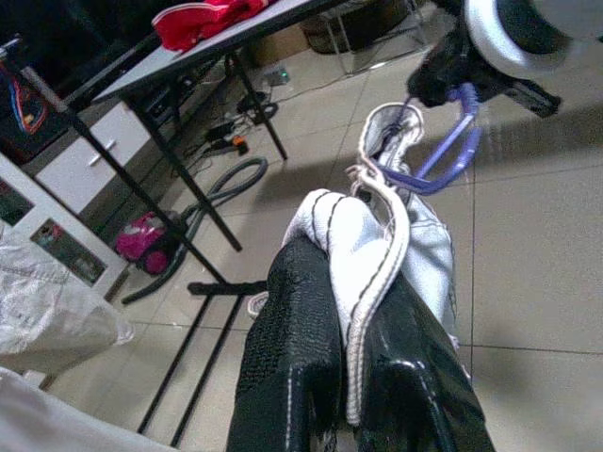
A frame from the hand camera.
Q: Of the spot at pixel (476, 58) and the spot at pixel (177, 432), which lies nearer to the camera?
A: the spot at pixel (476, 58)
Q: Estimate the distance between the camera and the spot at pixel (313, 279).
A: 0.068 metres
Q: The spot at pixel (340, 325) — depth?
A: 0.062 metres
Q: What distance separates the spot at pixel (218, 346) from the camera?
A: 1.088 metres
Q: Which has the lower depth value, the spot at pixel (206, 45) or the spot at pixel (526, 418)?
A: the spot at pixel (526, 418)
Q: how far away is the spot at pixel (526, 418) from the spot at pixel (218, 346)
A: 0.762 metres
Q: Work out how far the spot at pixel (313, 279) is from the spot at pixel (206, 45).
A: 0.898 metres
